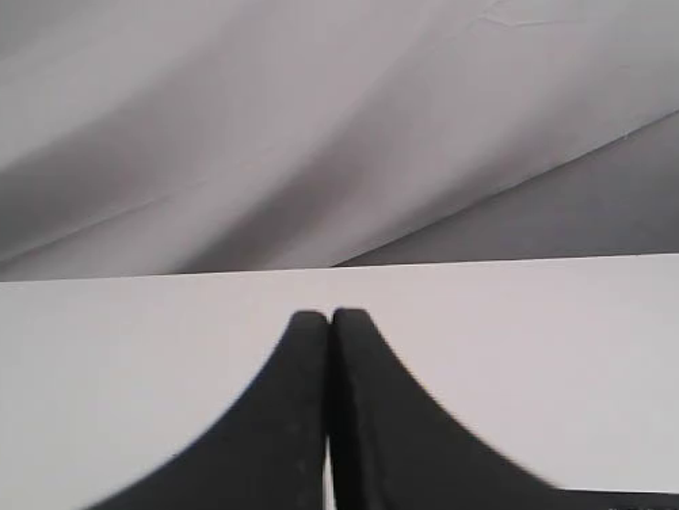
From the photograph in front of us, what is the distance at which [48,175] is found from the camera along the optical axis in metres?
0.73

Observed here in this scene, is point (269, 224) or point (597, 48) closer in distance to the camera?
point (597, 48)

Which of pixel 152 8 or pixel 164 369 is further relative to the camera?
pixel 152 8

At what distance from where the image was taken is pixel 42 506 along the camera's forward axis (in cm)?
36.0

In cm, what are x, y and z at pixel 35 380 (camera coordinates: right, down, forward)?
(-20.8, 8.6, 46.4)

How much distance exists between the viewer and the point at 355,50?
641 mm

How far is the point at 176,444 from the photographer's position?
1.284 ft

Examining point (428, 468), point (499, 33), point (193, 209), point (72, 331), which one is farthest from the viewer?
point (193, 209)

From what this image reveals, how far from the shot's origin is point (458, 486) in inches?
2.53

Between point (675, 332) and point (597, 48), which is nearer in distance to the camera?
point (675, 332)

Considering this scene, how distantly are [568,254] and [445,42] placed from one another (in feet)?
0.91

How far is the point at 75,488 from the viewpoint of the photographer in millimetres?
367

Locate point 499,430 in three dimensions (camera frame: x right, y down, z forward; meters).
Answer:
(0.084, 0.092, 0.364)

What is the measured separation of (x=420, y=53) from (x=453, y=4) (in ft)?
0.17

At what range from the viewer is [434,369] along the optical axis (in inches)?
16.67

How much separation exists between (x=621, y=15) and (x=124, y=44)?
19.05 inches

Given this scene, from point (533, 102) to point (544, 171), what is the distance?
0.08 meters

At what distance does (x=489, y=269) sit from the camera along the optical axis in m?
0.53

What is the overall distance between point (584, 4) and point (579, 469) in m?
0.46

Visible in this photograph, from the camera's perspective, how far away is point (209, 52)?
0.65 metres

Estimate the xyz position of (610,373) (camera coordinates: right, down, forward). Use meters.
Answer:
(0.155, 0.067, 0.396)

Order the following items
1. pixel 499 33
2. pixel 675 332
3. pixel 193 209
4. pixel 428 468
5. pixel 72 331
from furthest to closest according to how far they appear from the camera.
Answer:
pixel 193 209 → pixel 499 33 → pixel 72 331 → pixel 675 332 → pixel 428 468

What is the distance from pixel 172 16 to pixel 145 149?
14.5cm
